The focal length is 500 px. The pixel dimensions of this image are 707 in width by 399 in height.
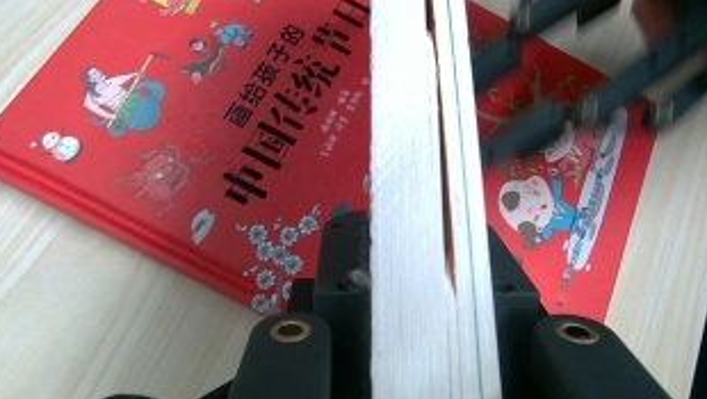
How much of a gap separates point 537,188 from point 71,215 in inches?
7.34

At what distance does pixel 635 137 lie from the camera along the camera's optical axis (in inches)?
9.26

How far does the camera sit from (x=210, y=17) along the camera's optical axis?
0.21 m

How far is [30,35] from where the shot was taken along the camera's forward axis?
0.677 feet

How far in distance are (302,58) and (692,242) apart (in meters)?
0.20

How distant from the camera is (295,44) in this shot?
21.6 cm

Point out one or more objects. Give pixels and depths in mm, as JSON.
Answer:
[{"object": "red book", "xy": [222, 117], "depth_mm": 199}]

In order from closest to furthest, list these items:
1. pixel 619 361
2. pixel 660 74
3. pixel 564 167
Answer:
pixel 619 361
pixel 660 74
pixel 564 167

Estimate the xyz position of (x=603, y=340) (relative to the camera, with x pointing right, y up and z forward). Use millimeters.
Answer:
(35, -20, 69)

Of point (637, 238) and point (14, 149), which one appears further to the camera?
point (637, 238)

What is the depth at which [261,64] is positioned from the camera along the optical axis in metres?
0.21

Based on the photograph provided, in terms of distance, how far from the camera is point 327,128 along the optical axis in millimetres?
206

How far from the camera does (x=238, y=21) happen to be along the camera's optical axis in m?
0.21

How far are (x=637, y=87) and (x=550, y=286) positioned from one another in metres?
0.08

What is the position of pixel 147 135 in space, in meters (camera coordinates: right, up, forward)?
(-0.079, 0.024, 0.191)

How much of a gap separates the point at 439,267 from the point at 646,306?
0.619 feet

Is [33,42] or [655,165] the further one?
[655,165]

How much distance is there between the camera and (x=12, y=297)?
174 millimetres
